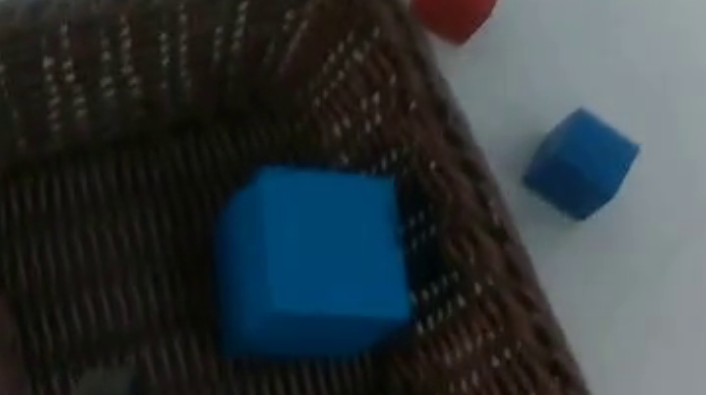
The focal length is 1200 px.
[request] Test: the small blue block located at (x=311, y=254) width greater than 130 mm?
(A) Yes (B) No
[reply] B
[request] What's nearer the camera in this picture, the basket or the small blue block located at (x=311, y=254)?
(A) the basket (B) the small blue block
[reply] B
